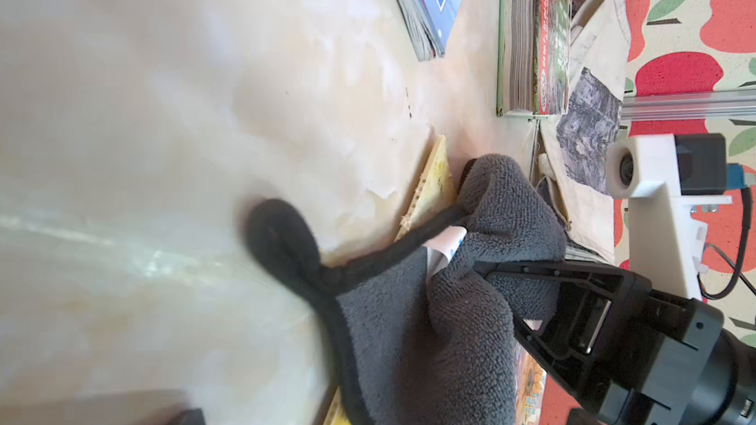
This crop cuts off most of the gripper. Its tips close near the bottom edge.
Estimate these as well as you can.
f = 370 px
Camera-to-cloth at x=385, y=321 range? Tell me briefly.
15.5 centimeters or so.
